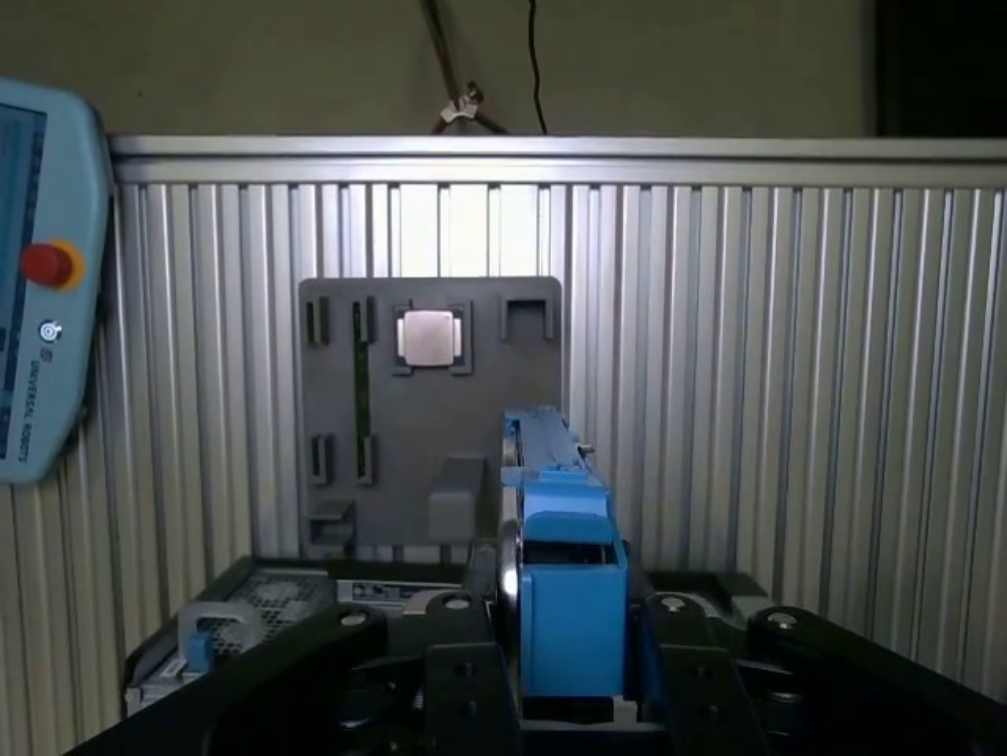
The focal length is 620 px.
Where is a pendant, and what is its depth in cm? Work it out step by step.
Position in the image: (40, 284)
Endpoints: (55, 90), (55, 463)
Span in pixels = 463 − 90 = 373 px
Physical span ≈ 27.6 cm
Distance = focal length × physical span ÷ span in pixels = 620 × 27.6 ÷ 373 = 45.9 cm
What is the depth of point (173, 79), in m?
1.21
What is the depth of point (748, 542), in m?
0.51
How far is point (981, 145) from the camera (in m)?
0.47
